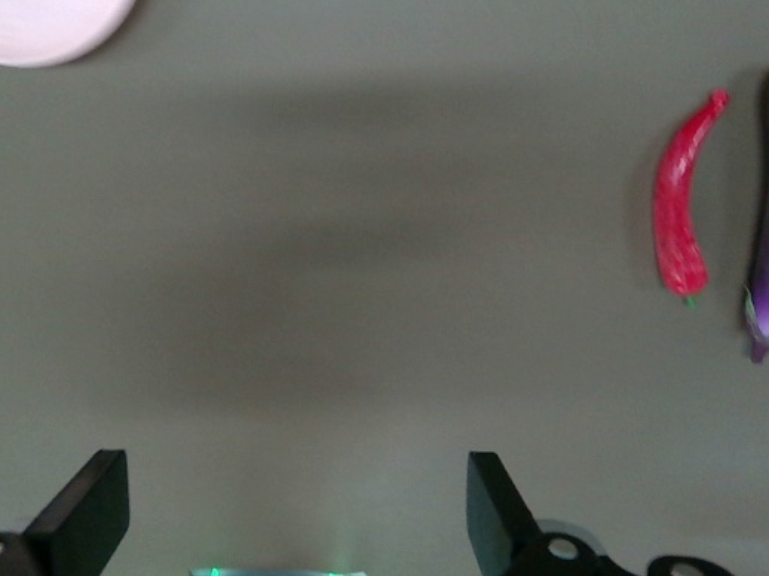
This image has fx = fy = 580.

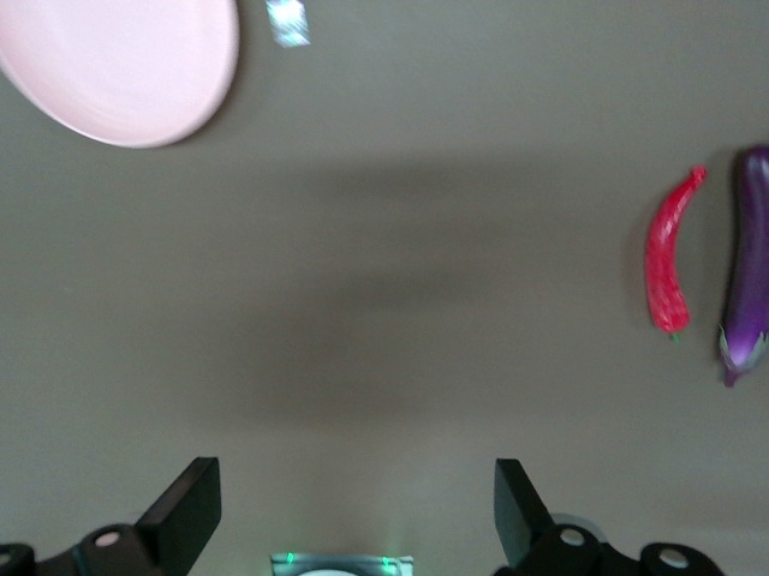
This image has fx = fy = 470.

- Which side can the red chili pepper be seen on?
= right
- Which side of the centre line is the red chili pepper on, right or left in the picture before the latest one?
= right
